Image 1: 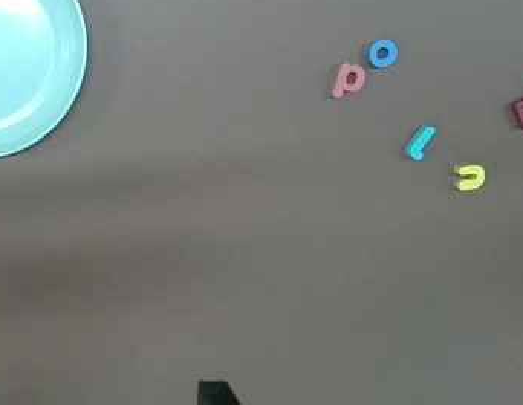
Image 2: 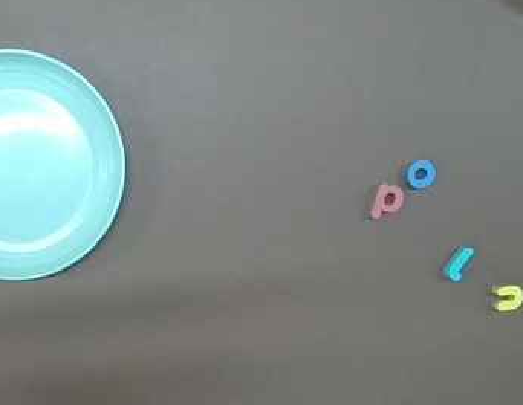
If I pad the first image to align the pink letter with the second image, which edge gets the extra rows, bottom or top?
top

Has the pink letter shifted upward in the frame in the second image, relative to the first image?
no

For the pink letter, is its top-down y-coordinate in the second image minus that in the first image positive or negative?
positive

